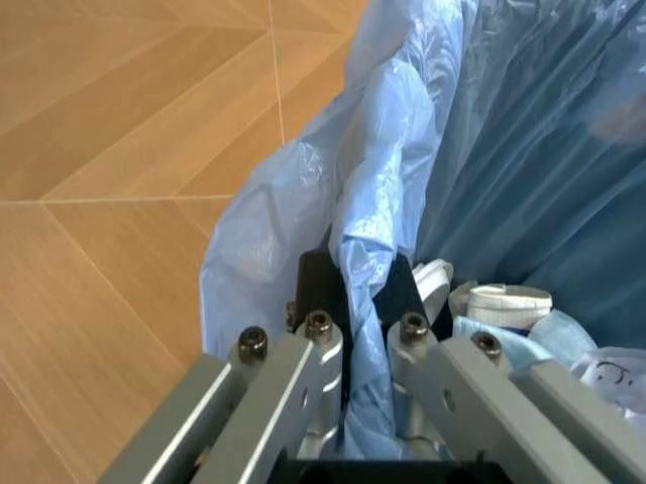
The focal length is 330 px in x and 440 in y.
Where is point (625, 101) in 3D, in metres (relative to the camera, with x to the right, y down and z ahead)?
(0.145, -0.051, 0.158)

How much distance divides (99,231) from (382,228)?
1.800ft

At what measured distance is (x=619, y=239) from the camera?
18.5 cm

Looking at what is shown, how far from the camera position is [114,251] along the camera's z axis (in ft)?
1.658

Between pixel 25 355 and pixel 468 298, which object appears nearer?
pixel 468 298

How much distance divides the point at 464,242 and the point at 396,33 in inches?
4.80

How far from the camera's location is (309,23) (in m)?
0.857

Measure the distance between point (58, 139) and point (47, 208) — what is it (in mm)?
115

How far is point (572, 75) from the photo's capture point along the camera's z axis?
0.536ft

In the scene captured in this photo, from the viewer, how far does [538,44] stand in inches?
6.41

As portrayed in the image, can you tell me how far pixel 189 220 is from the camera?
549mm

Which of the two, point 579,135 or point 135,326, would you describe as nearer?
point 579,135

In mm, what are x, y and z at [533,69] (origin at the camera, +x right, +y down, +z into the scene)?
(108, -67, 168)

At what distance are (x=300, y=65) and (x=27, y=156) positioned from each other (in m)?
0.538

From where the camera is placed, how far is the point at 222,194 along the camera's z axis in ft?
1.906

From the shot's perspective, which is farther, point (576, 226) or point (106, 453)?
point (106, 453)

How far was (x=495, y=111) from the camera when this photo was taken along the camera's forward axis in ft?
0.594
